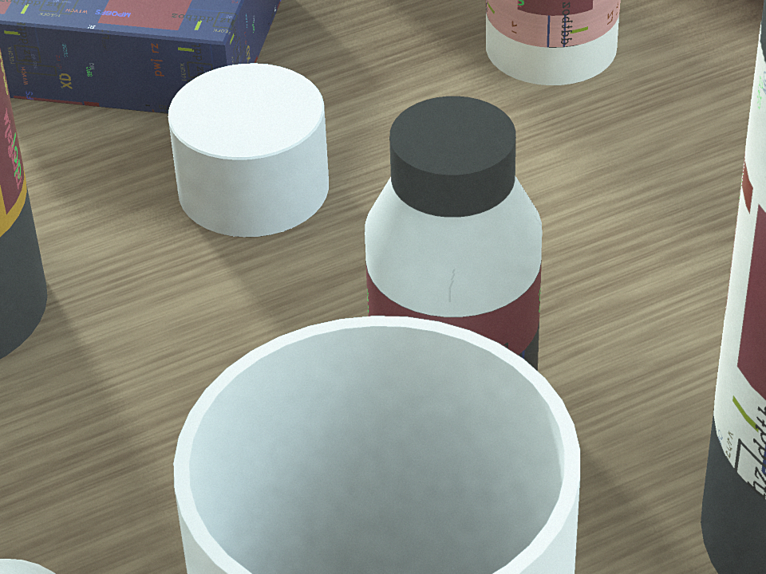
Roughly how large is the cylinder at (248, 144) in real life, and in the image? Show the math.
True size ≈ 5.4 cm
Opposite edges: (243, 64), (254, 236)
Apparent size = √((254 − 243)² + (236 − 64)²) = 172 px
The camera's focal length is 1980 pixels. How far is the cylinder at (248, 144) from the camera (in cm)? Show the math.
Depth = focal length × true size / apparent size = 1980 × 5.4 / 172 = 62.2 cm
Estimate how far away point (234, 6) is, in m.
0.623
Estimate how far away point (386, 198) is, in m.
0.480
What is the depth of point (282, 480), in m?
0.436
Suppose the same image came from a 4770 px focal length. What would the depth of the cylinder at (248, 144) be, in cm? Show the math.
Depth = focal length × true size / apparent size = 4770 × 5.4 / 172 = 149.8 cm
